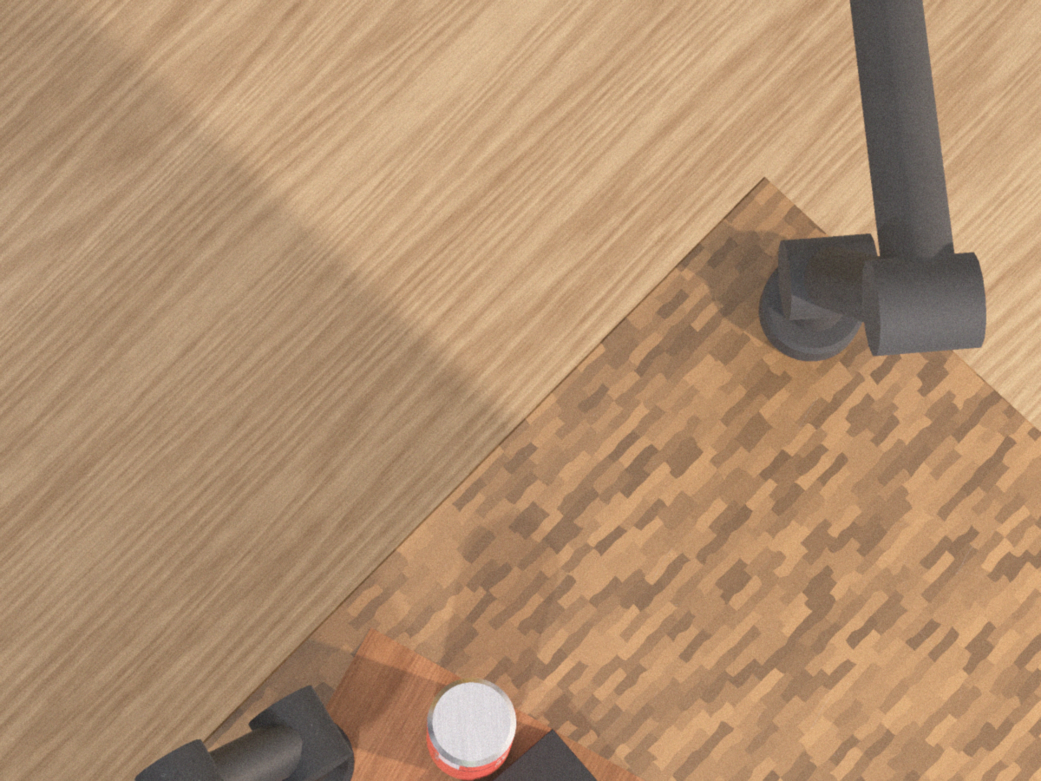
- d(the surface at (886, 15), the can at (470, 728)): 0.62 metres
- viewer distance to the surface at (324, 742): 2.05 metres
- Euclidean the surface at (933, 779)–the surface at (452, 768): 0.38 metres
